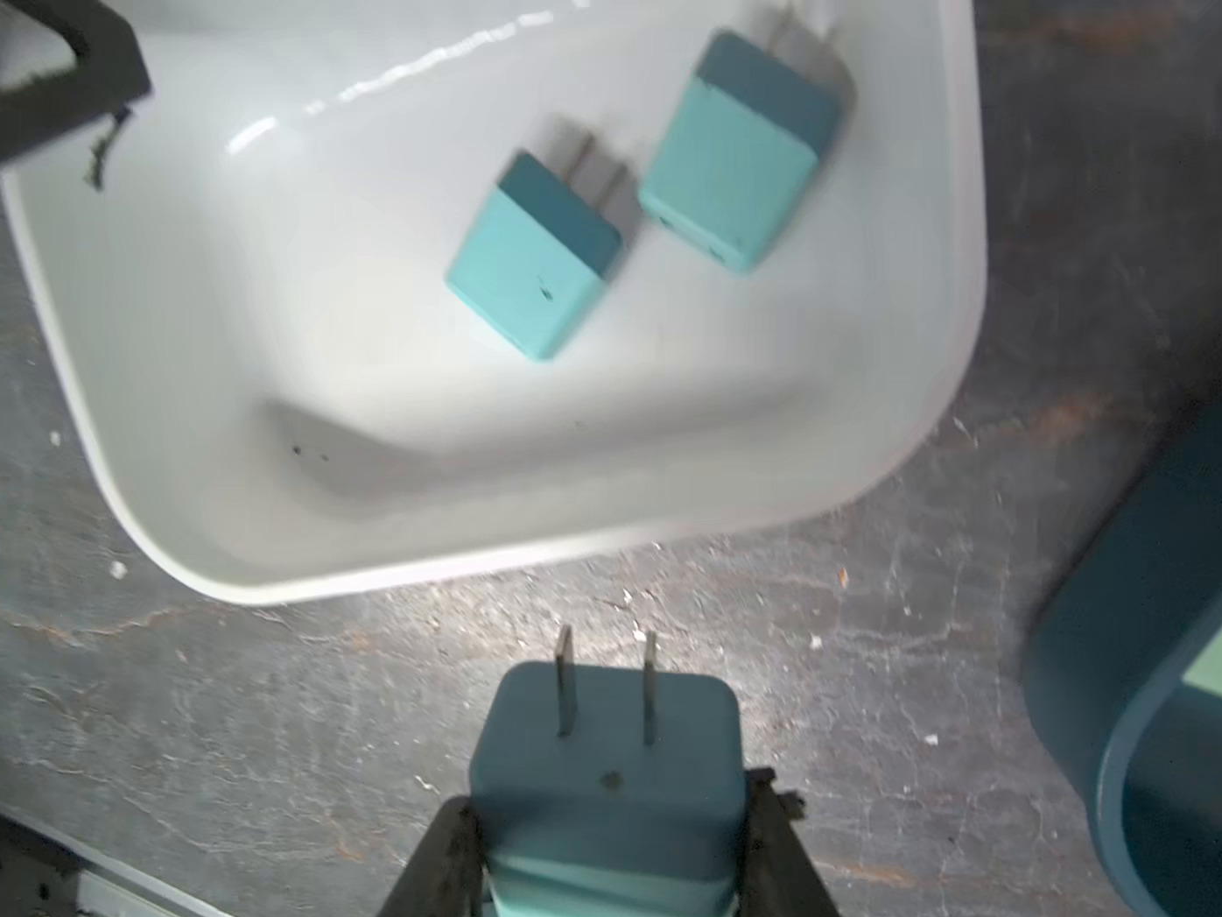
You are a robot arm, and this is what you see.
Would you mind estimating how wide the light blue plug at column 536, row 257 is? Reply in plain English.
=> To fit around the light blue plug at column 536, row 257, the fingers should spread 0.04 metres.
